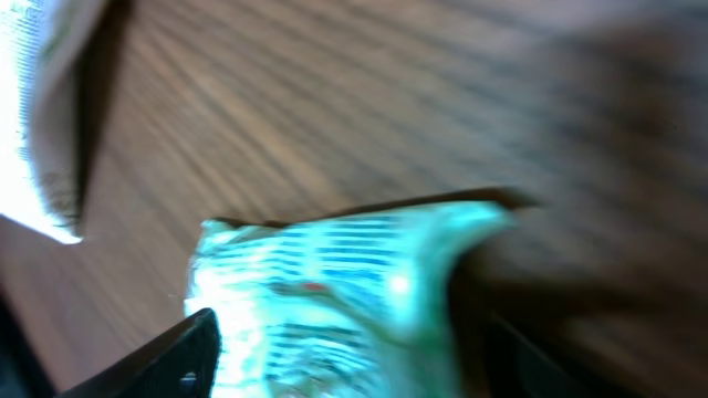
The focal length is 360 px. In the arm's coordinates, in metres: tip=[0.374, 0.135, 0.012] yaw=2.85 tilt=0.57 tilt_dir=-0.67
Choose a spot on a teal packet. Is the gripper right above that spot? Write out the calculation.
Teal packet: at (323, 287)
Spot straight below the gripper: (353, 325)
Error right in the image: about -0.011 m
Error up in the image: about 0.007 m
Image right, in the arm's axes = (cos(yaw), sin(yaw)) = (cos(2.85), sin(2.85)) = (-0.958, 0.287)
Image up, in the arm's axes = (-sin(yaw), cos(yaw)) = (-0.287, -0.958)
Move = error right * image right + error up * image up = -0.011 * (-0.958, 0.287) + 0.007 * (-0.287, -0.958) = (0.009, -0.010) m
Goal = tip + move = (0.374, 0.135) + (0.009, -0.010) = (0.383, 0.125) m
Distance to move = sqrt(0.009^2 + (-0.010)^2) = 0.013 m
Lined up (within 0.02 m)? 0.013 < 0.02, so yes
